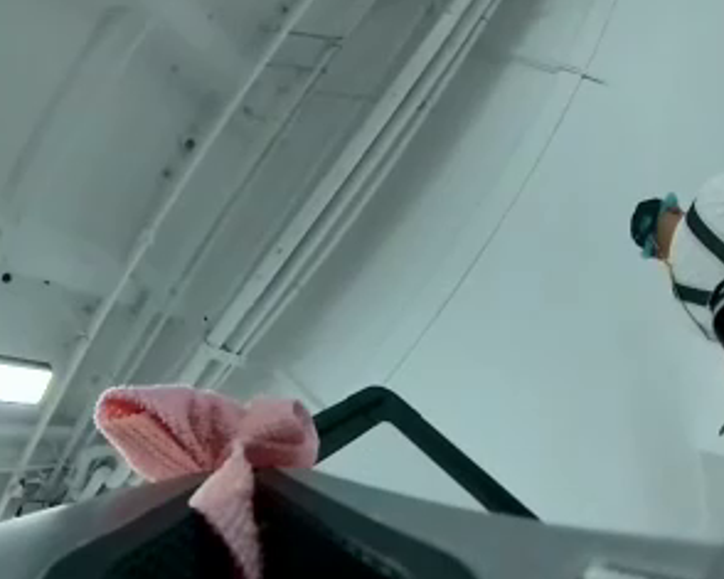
viewer distance to the point at (417, 309) (feet) ... 7
the point at (107, 225) depth estimate (feet) ... 6
measured depth of the point at (444, 126) (feet) ... 8
the point at (316, 227) z distance from camera (feet) ... 6
larger camera distance the point at (181, 171) or the point at (13, 92) ... point at (181, 171)
the point at (70, 240) distance from viewpoint (feet) ... 6
